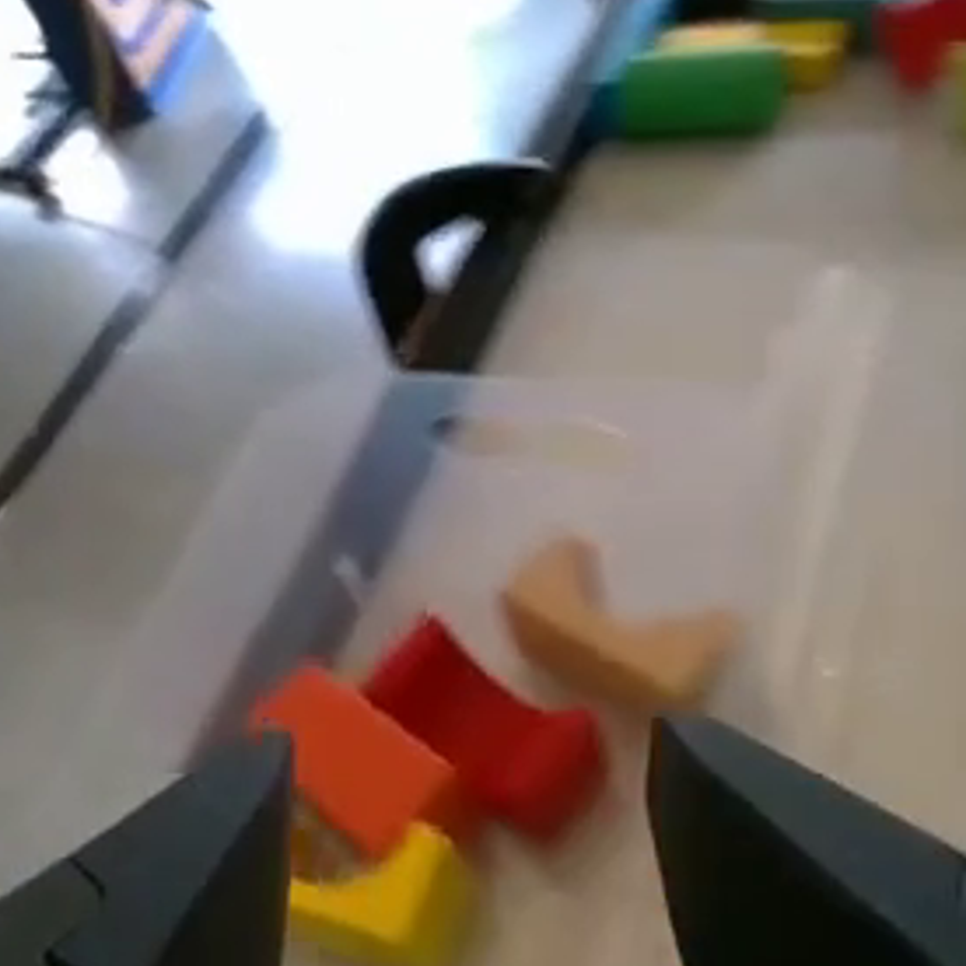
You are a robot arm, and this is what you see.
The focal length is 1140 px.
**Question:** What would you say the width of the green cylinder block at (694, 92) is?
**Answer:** 0.032m

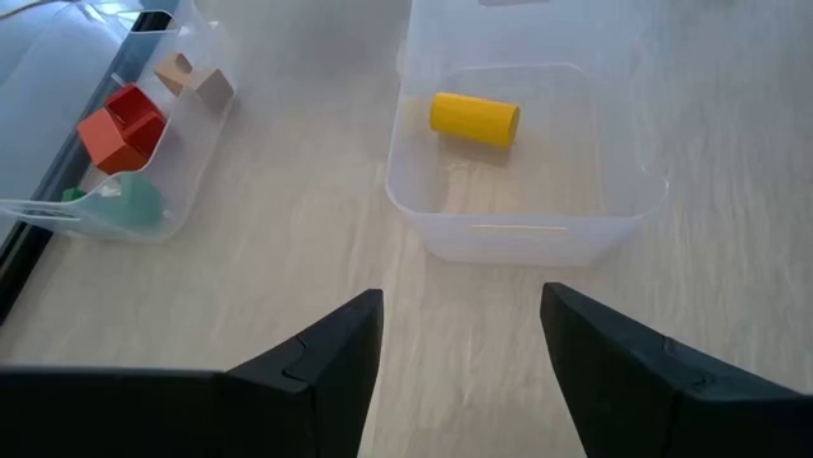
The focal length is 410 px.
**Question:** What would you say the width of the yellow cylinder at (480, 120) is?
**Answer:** 0.028m

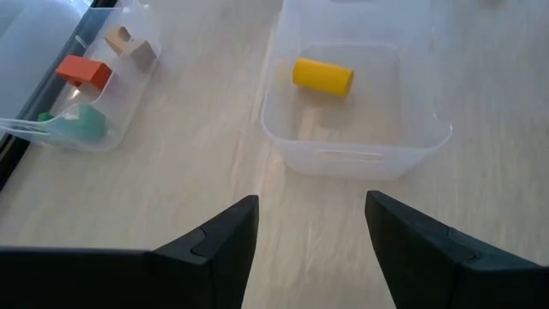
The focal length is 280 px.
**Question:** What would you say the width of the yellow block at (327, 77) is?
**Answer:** 0.029m

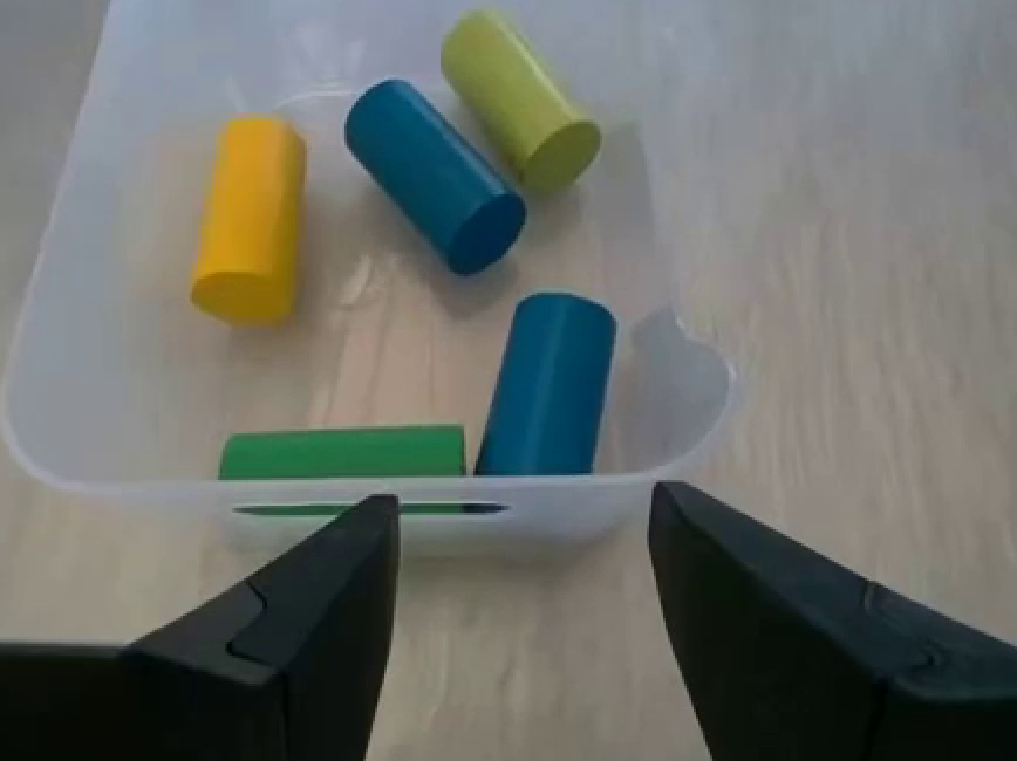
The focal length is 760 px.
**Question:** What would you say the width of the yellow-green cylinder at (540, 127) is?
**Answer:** 0.025m

